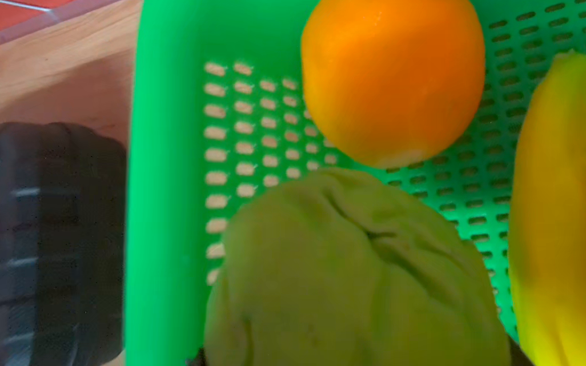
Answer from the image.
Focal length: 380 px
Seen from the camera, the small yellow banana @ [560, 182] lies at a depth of 11.3 cm.
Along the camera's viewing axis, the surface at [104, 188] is 25.6 cm out.
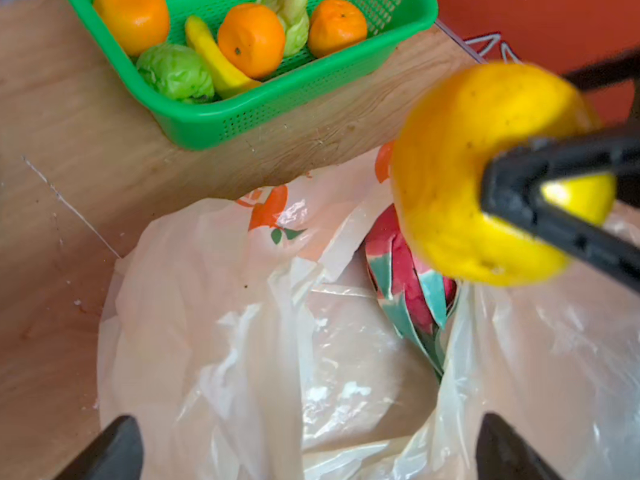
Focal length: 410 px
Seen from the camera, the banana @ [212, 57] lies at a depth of 41.5 cm.
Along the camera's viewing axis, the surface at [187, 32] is 43.3 cm out.
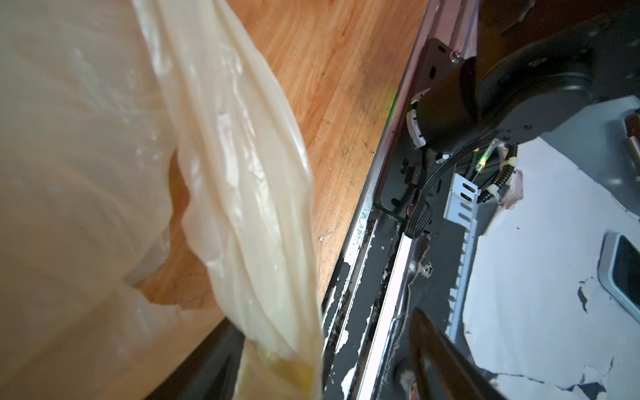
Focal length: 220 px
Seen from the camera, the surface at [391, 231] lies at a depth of 20.8 cm.
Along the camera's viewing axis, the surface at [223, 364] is 7.8 cm out.
